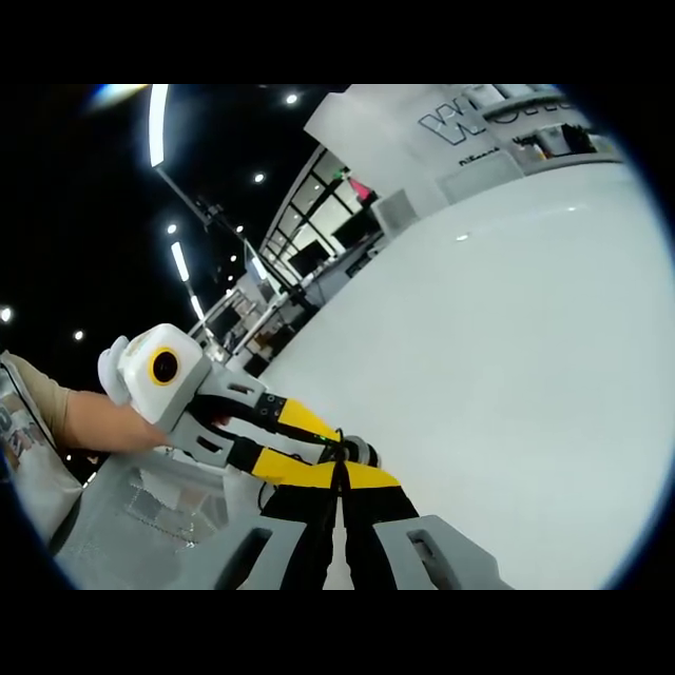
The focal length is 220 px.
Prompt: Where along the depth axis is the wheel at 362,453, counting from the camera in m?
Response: That's 0.132 metres.

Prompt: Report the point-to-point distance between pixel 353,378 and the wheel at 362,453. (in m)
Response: Straight line: 0.122 metres.

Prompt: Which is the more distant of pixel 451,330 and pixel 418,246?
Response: It would be pixel 418,246.

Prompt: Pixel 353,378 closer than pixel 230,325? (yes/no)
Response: Yes

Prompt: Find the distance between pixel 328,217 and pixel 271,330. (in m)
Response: I get 2.114 metres.

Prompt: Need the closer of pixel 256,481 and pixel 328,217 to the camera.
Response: Pretty sure it's pixel 256,481.

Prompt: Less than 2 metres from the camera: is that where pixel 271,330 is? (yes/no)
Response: No

